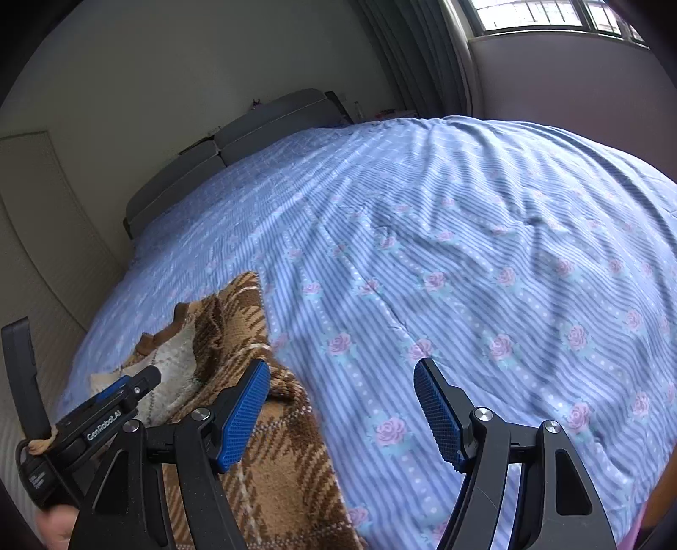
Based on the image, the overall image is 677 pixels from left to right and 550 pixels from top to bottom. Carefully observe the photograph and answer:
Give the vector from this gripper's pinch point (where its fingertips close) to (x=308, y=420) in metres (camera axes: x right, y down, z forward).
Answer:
(-0.026, 0.059, 0.045)

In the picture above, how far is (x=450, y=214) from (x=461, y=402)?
0.870 ft

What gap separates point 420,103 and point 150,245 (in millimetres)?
2109

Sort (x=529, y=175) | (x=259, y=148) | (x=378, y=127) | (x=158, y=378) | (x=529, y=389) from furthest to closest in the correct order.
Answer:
(x=259, y=148) → (x=378, y=127) → (x=529, y=175) → (x=158, y=378) → (x=529, y=389)

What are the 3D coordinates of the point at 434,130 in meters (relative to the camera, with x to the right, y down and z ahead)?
(0.250, -0.432, 0.578)

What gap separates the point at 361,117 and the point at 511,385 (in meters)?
2.356

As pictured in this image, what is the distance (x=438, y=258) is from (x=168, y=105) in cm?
234.3

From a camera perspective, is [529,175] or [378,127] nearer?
[529,175]

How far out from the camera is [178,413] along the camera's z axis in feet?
0.673

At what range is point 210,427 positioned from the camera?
0.224ft

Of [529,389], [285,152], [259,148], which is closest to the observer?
[529,389]

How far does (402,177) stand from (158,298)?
525 millimetres

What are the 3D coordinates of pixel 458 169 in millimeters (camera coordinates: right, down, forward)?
(184, -191, 352)

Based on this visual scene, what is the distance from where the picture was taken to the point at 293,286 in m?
0.302

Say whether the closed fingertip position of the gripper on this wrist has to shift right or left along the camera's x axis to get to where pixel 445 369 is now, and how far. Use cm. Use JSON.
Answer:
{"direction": "right", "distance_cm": 7.6}

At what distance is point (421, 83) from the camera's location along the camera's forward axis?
1.404m

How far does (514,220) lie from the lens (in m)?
0.238

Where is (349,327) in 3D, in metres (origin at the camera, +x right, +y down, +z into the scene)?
(0.007, 0.033, 0.230)

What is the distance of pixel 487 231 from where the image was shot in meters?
0.246

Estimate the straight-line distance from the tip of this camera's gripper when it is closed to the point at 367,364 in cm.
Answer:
7.8

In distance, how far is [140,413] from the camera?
0.700ft

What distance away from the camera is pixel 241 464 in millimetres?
162

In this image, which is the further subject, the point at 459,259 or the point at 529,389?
the point at 459,259

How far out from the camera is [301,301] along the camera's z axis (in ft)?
0.907

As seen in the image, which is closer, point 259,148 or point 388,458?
point 388,458

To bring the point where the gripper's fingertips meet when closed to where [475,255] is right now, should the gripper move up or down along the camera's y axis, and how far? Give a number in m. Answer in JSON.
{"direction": "up", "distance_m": 0.070}

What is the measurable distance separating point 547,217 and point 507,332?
0.529ft
